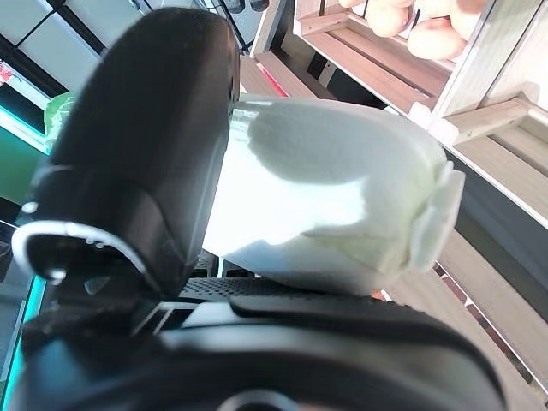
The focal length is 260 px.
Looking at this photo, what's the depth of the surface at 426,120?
34.8 cm
